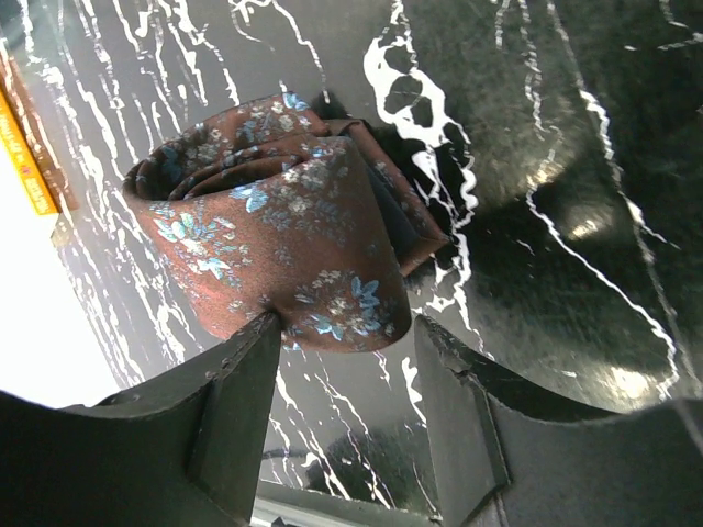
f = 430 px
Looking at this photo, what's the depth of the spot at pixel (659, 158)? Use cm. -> 10.8
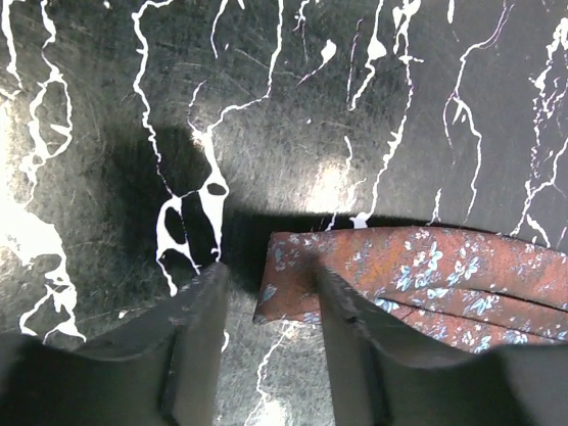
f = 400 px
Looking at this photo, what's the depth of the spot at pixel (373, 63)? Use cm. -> 15.8
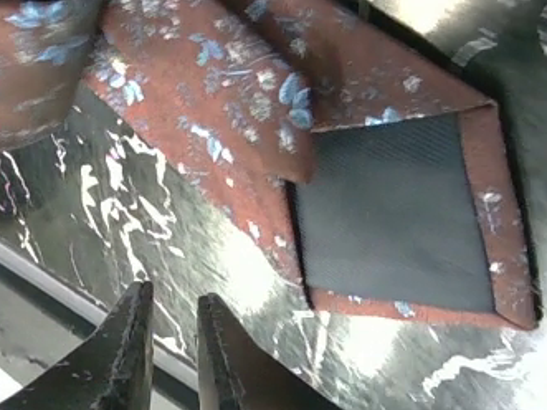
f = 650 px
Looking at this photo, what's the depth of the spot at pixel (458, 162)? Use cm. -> 13.8
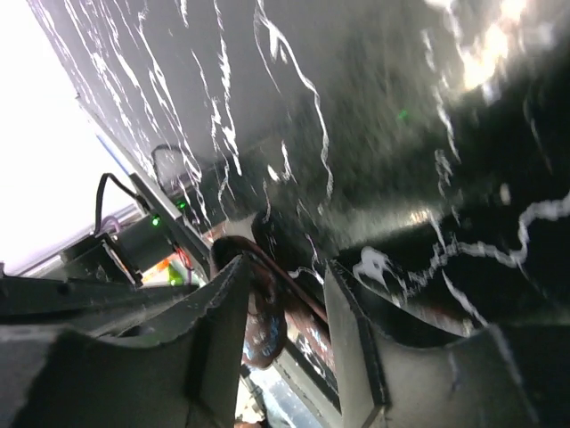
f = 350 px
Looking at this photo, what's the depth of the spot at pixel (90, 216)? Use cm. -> 75.8
